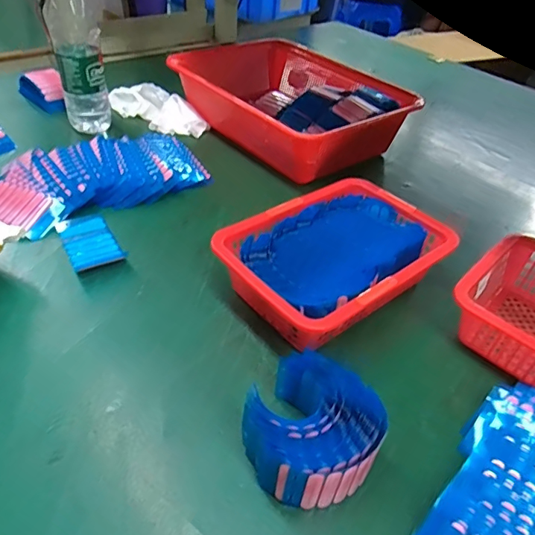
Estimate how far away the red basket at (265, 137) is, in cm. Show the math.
Opposite edges: (165, 59), (387, 150)
Physical span ≈ 40.2 cm
Span in the image = √((387 − 165)² + (150 − 59)²) = 240 px
Focal length ≈ 460 px
Distance from the camera = focal length × physical span ÷ span in the image = 460 × 40.2 ÷ 240 = 77.0 cm
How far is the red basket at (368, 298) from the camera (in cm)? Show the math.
Opposite edges: (246, 303), (404, 200)
Physical span ≈ 19.8 cm
Span in the image = √((404 − 246)² + (303 − 200)²) = 189 px
Distance from the camera = focal length × physical span ÷ span in the image = 460 × 19.8 ÷ 189 = 48.2 cm
